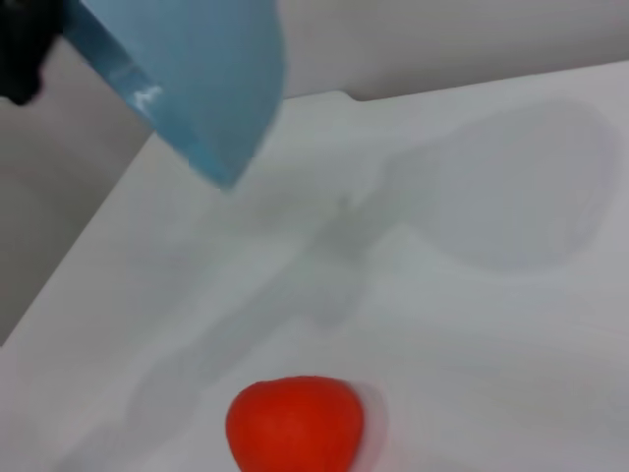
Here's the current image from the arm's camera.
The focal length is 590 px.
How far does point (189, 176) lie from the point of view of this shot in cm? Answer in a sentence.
The z-distance from the camera to point (189, 176) is 72.6cm.
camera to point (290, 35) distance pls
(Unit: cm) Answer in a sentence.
Measured from the camera, point (290, 35) is 59.9cm away.
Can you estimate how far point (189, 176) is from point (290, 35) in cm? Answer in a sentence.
The real-world distance between point (290, 35) and point (189, 176) is approximately 22.2cm.
